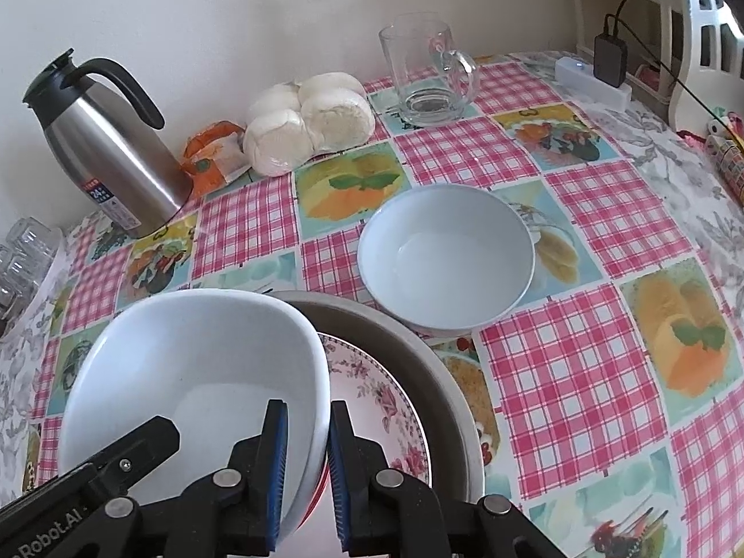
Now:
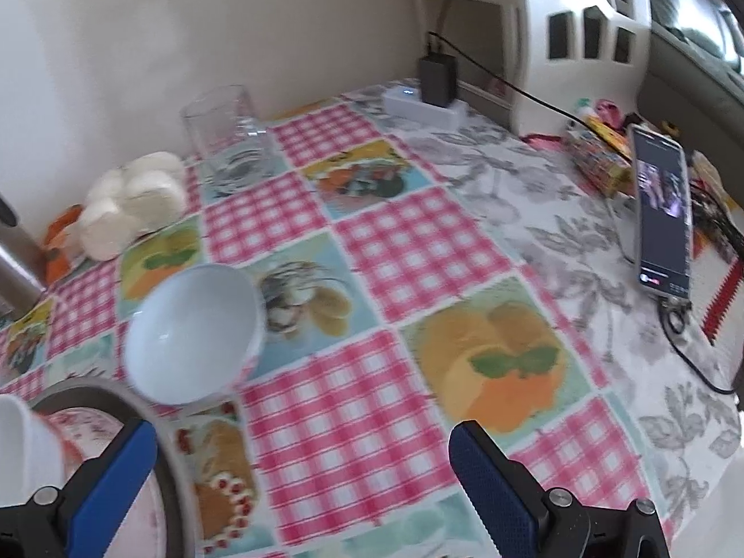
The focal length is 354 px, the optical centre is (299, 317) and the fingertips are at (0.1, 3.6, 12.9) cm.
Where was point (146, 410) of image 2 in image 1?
[400, 331]
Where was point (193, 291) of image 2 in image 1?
[436, 209]
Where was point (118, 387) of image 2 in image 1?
[352, 304]
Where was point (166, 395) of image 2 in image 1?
[422, 317]
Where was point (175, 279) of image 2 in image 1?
[414, 193]
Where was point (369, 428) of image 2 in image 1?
[600, 378]
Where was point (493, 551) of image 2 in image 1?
[681, 505]
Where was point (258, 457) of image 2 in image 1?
[501, 400]
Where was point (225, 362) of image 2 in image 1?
[499, 291]
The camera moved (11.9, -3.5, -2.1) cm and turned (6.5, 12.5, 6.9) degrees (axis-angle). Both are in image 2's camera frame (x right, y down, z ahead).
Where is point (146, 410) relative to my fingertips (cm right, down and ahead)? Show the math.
Same point in image 1: (400, 331)
Lens distortion: too large to triangulate
Depth ≈ 21.1 cm
Right of the camera ≈ -10.1 cm
Down from the camera ≈ 6.1 cm
From the fingertips = (right, down, depth) − fingertips = (-10.1, 6.1, 21.1) − (0.1, 3.6, 12.9) = (-10.2, 2.5, 8.2) cm
Is that point where the fingertips would close? no
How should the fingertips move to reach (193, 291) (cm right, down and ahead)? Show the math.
Same point in image 1: (436, 209)
Lens distortion: too large to triangulate
Depth ≈ 27.6 cm
Right of the camera ≈ -8.6 cm
Down from the camera ≈ -2.1 cm
From the fingertips = (right, down, depth) − fingertips = (-8.6, -2.1, 27.6) − (0.1, 3.6, 12.9) = (-8.7, -5.7, 14.7) cm
Is that point where the fingertips would close? no
